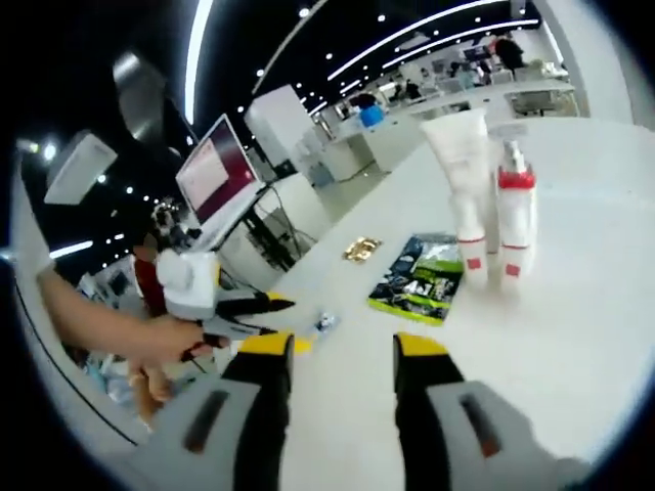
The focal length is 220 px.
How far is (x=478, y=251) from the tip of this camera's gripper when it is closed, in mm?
137

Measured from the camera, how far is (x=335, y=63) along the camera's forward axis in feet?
13.80

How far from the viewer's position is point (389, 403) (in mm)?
164

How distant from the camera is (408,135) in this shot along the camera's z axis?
8.331ft

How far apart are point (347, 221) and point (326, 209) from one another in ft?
9.32

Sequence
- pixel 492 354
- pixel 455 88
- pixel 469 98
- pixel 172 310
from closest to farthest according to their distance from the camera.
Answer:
pixel 492 354 → pixel 172 310 → pixel 469 98 → pixel 455 88

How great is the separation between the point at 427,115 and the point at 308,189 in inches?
77.95

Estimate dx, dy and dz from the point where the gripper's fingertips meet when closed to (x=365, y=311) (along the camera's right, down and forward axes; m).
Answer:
(0.024, 0.044, 0.158)

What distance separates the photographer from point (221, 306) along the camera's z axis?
24.3 centimetres

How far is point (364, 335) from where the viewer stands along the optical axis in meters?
0.25

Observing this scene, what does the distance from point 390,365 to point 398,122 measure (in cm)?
293.2

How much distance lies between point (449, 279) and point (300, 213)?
78.63 inches

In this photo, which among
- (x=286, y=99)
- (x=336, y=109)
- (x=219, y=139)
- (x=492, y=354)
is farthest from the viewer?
(x=336, y=109)

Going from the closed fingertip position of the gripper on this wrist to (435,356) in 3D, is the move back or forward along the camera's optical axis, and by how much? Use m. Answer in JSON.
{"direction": "back", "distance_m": 0.048}

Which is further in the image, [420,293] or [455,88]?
[455,88]

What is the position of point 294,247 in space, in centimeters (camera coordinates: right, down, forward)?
(-51.0, 7.5, 231.8)

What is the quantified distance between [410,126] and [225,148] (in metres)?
2.60

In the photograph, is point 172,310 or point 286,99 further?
point 286,99

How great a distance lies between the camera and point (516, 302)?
168 millimetres

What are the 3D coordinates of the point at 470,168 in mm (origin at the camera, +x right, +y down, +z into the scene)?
(107, -59, 146)

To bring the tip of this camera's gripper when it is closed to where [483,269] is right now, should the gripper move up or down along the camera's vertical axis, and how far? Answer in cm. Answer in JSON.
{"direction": "up", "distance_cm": 2.5}

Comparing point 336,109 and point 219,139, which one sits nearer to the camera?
point 219,139

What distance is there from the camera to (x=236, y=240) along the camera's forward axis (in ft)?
5.65

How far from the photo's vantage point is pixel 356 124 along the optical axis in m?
3.19

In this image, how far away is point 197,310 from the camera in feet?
0.60

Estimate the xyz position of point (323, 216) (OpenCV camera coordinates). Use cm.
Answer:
(-18.2, -25.9, 231.3)

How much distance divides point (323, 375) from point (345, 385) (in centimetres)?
3.5
